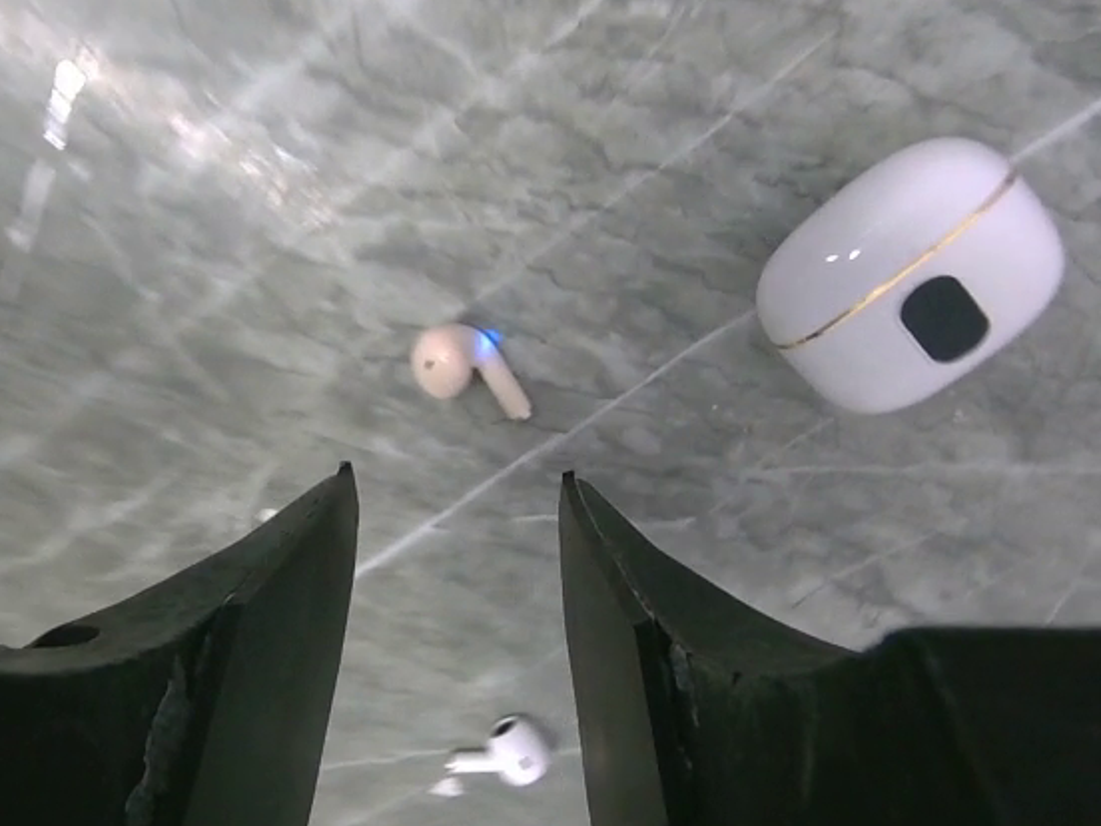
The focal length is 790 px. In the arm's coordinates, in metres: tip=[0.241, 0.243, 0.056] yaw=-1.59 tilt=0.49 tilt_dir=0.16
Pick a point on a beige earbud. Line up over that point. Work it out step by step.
Beige earbud: at (467, 364)
Where the gripper would land: (480, 405)
Offset right in the picture ~ -0.002 m
Offset up in the picture ~ 0.013 m
Picture right, in the arm's axes = (cos(yaw), sin(yaw)) = (cos(-1.59), sin(-1.59)) = (-0.019, -1.000)
Picture up, in the arm's axes = (-sin(yaw), cos(yaw)) = (1.000, -0.019)
Move = offset right * picture right + offset up * picture up = -0.002 * (-0.019, -1.000) + 0.013 * (1.000, -0.019) = (0.013, 0.002) m
New position = tip + move = (0.241, 0.243) + (0.013, 0.002) = (0.254, 0.245) m
Length of the move = sqrt(0.013**2 + 0.002**2) = 0.013 m
Lined up before the move (within 0.02 m)? 0.013 < 0.02, so yes
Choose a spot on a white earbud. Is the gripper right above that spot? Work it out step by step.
White earbud: at (497, 753)
Where the gripper would land: (480, 405)
Offset right in the picture ~ 0.004 m
Offset up in the picture ~ -0.105 m
Picture right, in the arm's axes = (cos(yaw), sin(yaw)) = (cos(-1.59), sin(-1.59)) = (-0.019, -1.000)
Picture up, in the arm's axes = (-sin(yaw), cos(yaw)) = (1.000, -0.019)
Move = offset right * picture right + offset up * picture up = 0.004 * (-0.019, -1.000) + (-0.105) * (1.000, -0.019) = (-0.105, -0.002) m
New position = tip + move = (0.241, 0.243) + (-0.105, -0.002) = (0.136, 0.241) m
Length of the move = sqrt((-0.105)**2 + (-0.002)**2) = 0.105 m
Lined up (within 0.02 m)? 0.105 >= 0.02, so no
